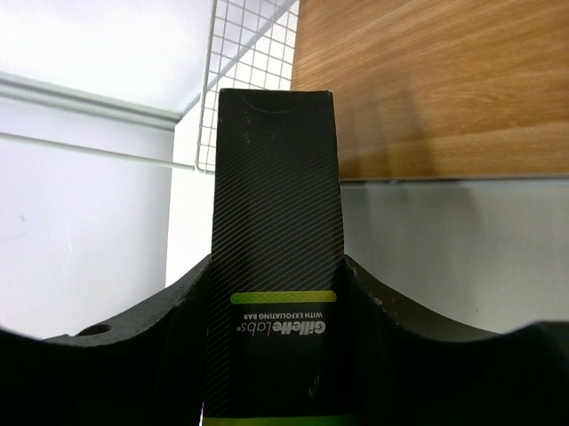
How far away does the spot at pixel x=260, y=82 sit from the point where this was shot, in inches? The spot at pixel x=260, y=82 appears at a camera distance of 13.9 inches.
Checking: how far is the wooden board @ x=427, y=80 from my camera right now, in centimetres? The camera is separated from the wooden board @ x=427, y=80 by 16.9 centimetres.
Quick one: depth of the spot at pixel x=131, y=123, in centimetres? The spot at pixel x=131, y=123 sits 62.9 centimetres from the camera.
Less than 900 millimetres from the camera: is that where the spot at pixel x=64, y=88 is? Yes
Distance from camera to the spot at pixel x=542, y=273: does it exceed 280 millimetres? No
